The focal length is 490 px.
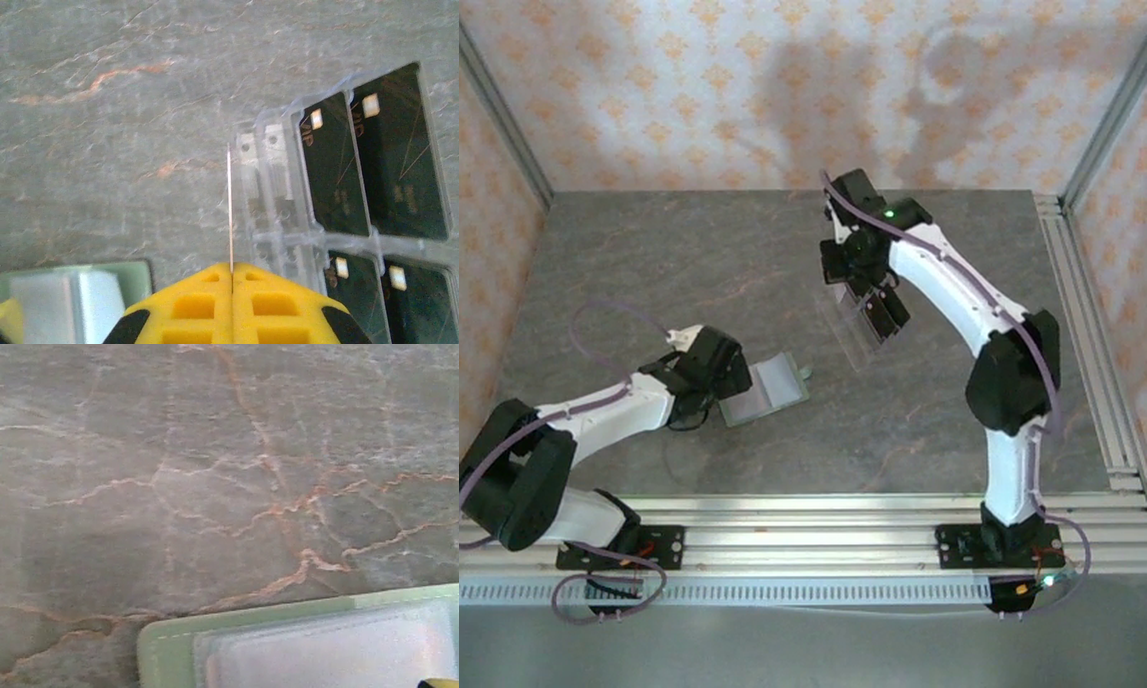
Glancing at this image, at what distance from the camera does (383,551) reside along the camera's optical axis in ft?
0.466

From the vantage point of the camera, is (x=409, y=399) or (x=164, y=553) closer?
(x=164, y=553)

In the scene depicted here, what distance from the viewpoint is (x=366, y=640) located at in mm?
135

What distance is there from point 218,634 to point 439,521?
72mm

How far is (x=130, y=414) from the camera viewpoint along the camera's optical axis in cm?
12.6

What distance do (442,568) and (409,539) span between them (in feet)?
0.041

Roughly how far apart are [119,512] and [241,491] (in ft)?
0.108

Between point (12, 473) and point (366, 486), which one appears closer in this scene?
point (12, 473)

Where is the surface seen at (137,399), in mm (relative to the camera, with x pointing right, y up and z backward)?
(-24, 31, -127)

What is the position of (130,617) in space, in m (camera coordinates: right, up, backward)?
(-0.025, -0.026, -0.120)

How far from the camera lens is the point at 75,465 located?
12.1 cm

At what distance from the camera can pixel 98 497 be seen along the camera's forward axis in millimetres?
121

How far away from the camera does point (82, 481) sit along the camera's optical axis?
0.121 metres

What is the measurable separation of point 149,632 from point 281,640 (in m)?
0.034

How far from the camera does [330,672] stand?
0.132 m

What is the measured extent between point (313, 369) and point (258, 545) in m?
0.053

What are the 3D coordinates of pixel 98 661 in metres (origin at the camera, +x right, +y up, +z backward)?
(-0.032, -0.036, -0.117)

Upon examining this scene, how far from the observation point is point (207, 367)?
134mm

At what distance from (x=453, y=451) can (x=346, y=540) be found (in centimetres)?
4.4

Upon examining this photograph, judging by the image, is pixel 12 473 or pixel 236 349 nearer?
pixel 12 473

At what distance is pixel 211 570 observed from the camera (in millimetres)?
127
